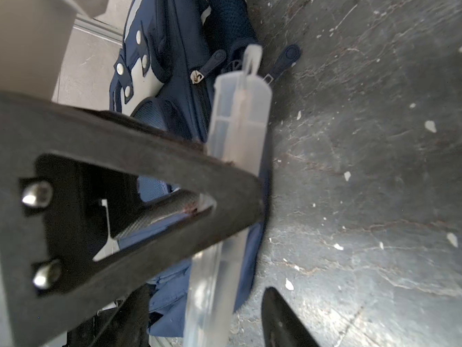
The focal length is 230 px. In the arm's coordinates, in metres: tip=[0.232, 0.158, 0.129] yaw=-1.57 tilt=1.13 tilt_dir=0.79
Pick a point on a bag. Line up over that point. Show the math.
Bag: at (188, 35)
Where the gripper would land: (347, 264)
Gap right in the image ≈ -0.100 m
Gap up in the image ≈ 0.207 m
Image right, in the arm's axes = (cos(yaw), sin(yaw)) = (cos(-1.57), sin(-1.57)) = (0.001, -1.000)
Image up, in the arm's axes = (-sin(yaw), cos(yaw)) = (1.000, 0.001)
Move = gap right * image right + gap up * image up = -0.100 * (0.001, -1.000) + 0.207 * (1.000, 0.001) = (0.207, 0.100) m
New position = tip + move = (0.232, 0.158) + (0.207, 0.100) = (0.439, 0.258) m
Length of the move = sqrt(0.207^2 + 0.100^2) = 0.230 m
Lined up before the move (within 0.02 m)? 0.230 >= 0.02, so no
